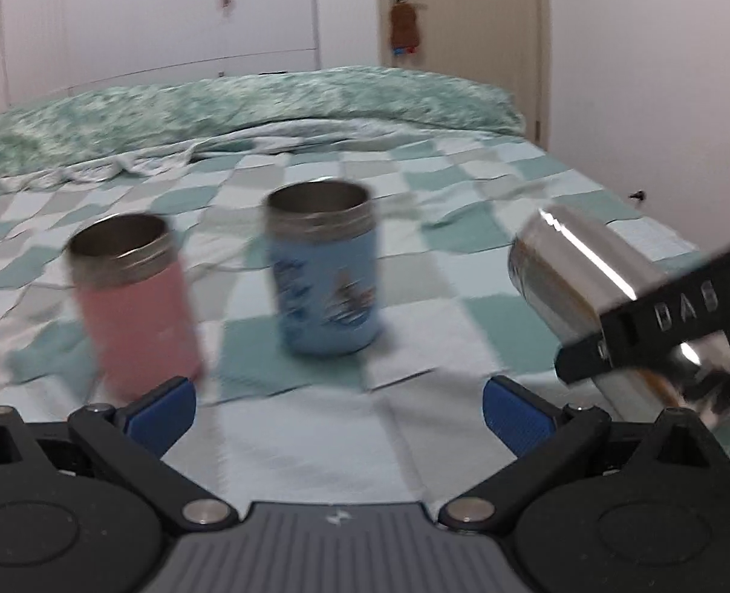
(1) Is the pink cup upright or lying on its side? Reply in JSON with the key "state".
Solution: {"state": "upright"}
(2) Depth-wise, which is further back, the rumpled green quilt at (246, 119) or the pink cup at (134, 301)?
Solution: the rumpled green quilt
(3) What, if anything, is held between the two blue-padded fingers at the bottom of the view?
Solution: Nothing is held between the blue-padded fingers, which are spread open.
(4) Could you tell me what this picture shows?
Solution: An open gripper faces a bed with a checked green, white and grey cover, where a pink cup and a blue cup stand while a shiny metal cylinder is tilted beside a black gripper part on the right.
(5) Estimate depth: the steel cup at (579, 283). A rough figure will do. Don't use digits.
Solution: twenty centimetres
